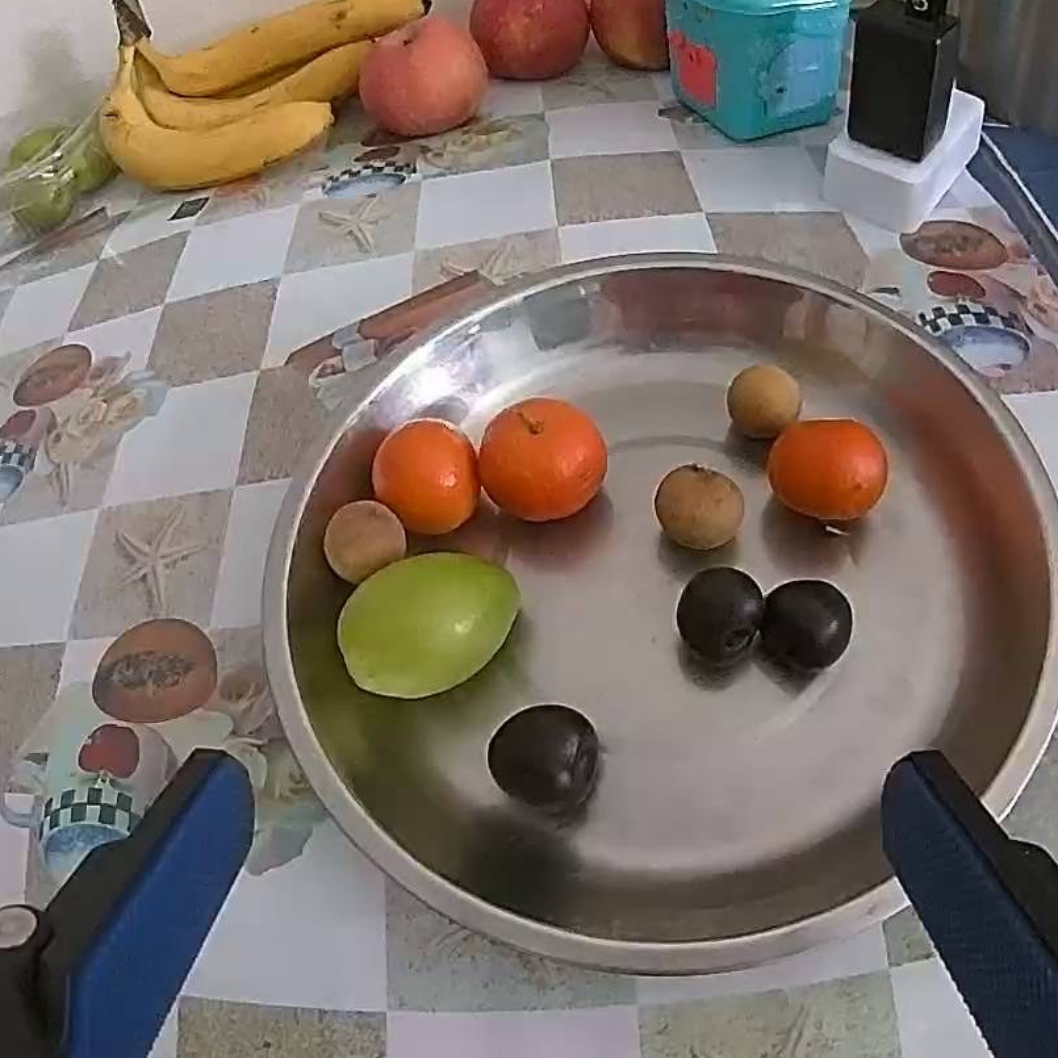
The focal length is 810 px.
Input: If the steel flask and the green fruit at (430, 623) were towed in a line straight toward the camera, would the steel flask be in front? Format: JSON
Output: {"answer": "no"}
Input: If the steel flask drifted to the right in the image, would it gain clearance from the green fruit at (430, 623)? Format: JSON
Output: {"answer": "yes"}
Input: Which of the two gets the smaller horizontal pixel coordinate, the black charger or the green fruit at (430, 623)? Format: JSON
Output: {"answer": "the green fruit"}
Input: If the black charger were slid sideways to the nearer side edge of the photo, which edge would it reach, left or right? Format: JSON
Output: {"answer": "right"}
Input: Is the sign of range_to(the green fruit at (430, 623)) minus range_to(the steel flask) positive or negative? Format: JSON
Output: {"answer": "negative"}
